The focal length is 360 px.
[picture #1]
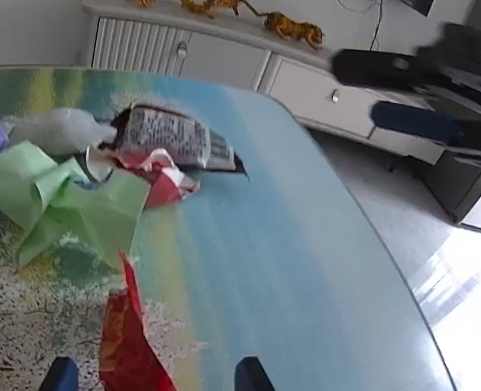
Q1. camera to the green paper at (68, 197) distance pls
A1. Estimated at 0.17 metres.

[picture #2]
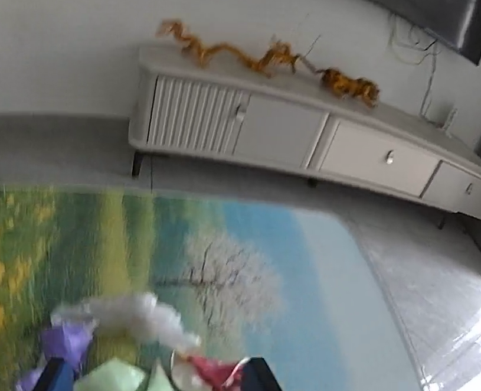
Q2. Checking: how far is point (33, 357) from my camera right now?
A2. Looks like 0.21 metres.

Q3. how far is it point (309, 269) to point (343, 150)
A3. 1.04 metres or so.

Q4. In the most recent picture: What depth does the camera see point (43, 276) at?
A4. About 0.27 metres.

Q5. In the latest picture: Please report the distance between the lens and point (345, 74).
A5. The depth is 1.46 metres.

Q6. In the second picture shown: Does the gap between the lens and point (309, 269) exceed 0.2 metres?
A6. yes

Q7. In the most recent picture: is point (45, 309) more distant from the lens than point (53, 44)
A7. no

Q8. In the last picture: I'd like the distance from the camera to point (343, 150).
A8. I'd estimate 1.33 metres.

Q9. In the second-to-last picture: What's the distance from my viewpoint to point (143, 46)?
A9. Roughly 1.07 metres from the viewpoint.

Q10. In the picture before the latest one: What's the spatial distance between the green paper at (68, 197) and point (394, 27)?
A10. Best guess: 1.90 metres.

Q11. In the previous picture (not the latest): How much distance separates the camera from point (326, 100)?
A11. 1.43 metres or so.

